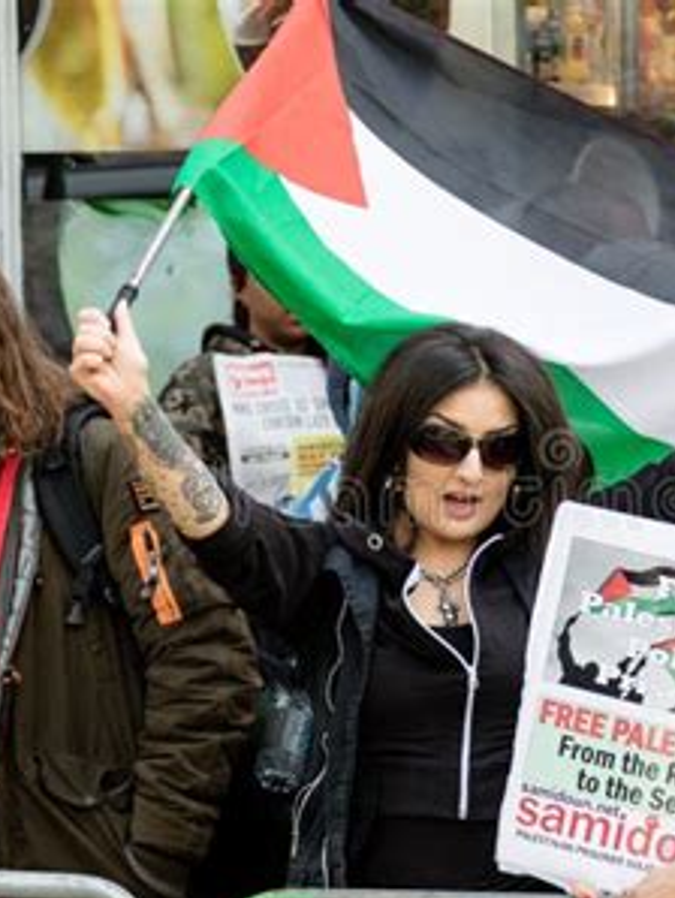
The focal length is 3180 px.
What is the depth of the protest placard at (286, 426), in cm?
714.8
